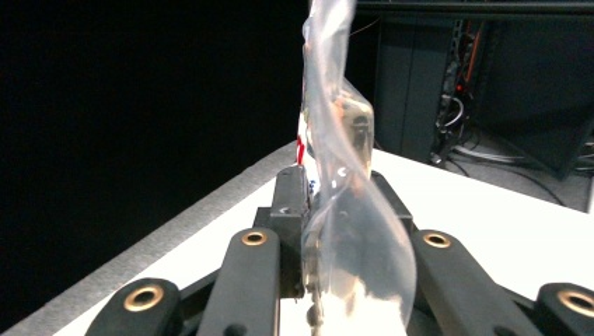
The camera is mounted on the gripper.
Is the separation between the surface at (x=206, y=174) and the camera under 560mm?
no
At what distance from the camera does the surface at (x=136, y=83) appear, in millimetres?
794mm.
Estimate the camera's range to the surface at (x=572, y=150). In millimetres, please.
It's 1149mm away.
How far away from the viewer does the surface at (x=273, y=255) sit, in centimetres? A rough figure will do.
About 7cm.
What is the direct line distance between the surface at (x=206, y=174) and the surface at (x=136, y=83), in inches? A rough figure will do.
Best guess: 16in.
